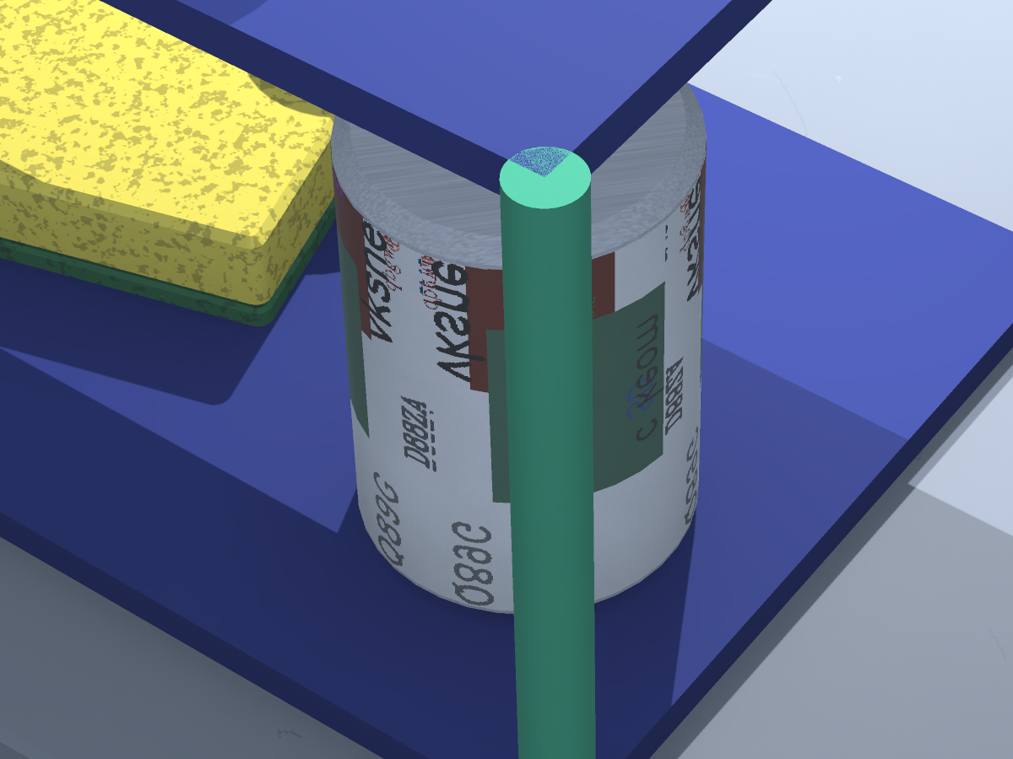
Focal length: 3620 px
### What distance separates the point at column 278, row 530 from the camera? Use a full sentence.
The scene depth at the point at column 278, row 530 is 78.3 cm.

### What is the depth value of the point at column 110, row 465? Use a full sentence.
The distance between the lens and the point at column 110, row 465 is 79.8 cm.

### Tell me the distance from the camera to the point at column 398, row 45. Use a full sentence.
The distance from the camera to the point at column 398, row 45 is 62.0 cm.

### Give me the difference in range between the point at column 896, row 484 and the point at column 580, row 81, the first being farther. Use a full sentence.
The difference in camera distance, the point at column 896, row 484 minus the point at column 580, row 81, is 18.8 cm.

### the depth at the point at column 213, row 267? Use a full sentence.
The point at column 213, row 267 appears at a camera distance of 81.6 cm.

